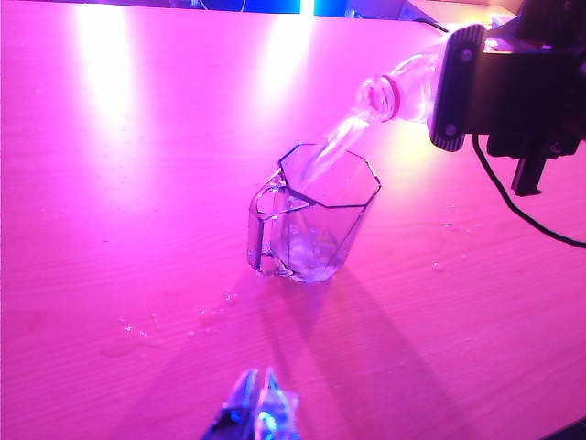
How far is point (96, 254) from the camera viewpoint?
1.144 ft

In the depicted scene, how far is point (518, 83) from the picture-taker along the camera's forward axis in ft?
0.897

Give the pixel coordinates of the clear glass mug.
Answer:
(311, 220)

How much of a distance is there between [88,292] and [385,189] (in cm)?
32.7

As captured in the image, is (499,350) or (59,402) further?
(499,350)

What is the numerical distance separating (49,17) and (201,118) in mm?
338

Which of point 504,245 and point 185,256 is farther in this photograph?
point 504,245

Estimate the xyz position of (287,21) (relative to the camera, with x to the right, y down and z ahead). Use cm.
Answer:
(-2.7, -38.7, 81.1)

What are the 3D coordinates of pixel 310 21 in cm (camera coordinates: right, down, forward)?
(2.0, -39.9, 83.6)

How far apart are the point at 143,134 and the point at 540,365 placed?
459 mm

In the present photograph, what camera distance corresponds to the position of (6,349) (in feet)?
0.921

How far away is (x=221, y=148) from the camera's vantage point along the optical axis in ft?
1.589

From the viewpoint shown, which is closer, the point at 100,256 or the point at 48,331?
the point at 48,331

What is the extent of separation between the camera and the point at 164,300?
1.083ft

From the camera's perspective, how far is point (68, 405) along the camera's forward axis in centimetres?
26.4

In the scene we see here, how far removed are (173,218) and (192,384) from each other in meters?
0.163

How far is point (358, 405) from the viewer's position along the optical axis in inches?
11.83

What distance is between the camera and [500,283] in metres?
0.415
